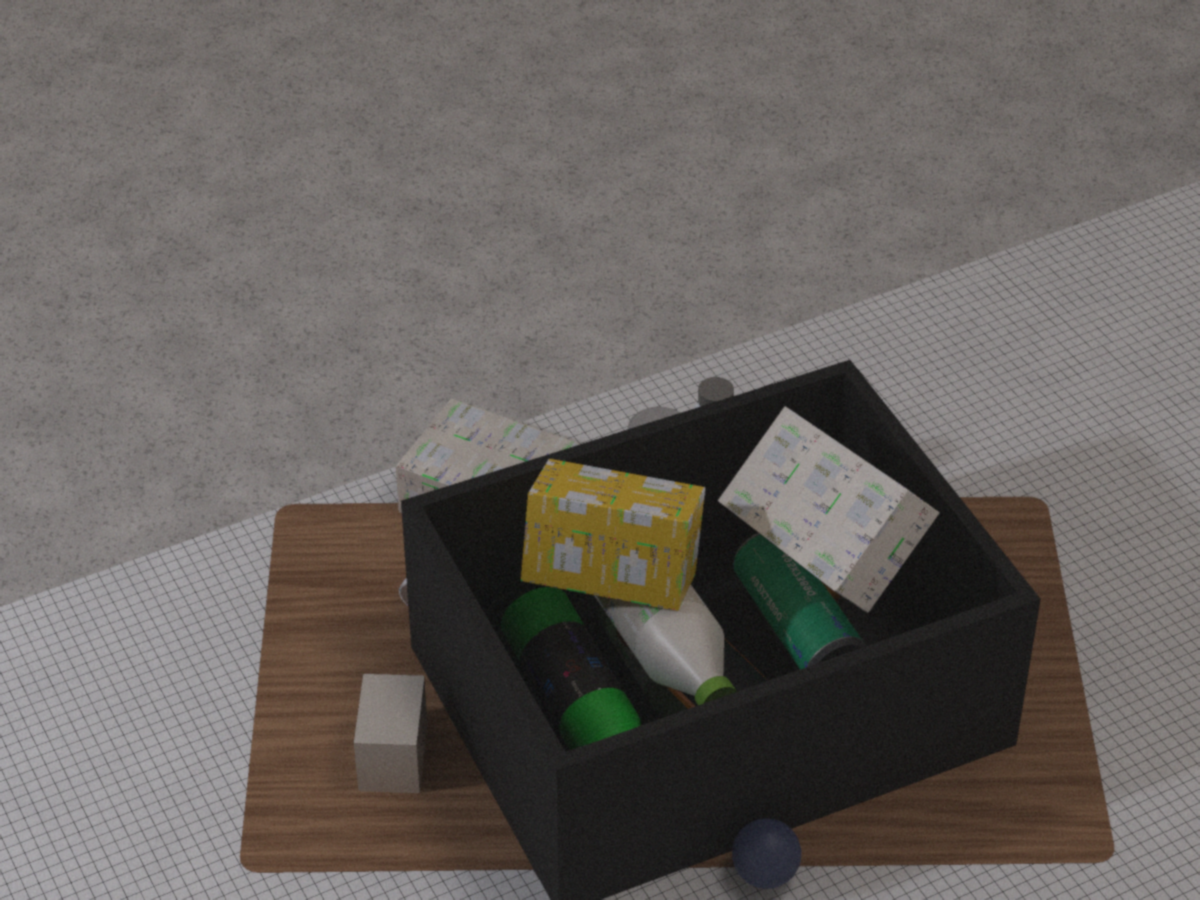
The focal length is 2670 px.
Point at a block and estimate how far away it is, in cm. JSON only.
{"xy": [391, 733], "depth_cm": 206.3}
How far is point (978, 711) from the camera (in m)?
2.075
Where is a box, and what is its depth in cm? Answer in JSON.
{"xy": [828, 509], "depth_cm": 204.1}
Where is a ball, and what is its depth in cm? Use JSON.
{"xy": [766, 853], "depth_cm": 199.2}
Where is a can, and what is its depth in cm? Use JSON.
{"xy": [794, 603], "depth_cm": 209.6}
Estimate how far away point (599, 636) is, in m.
2.211
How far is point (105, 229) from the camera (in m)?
3.672
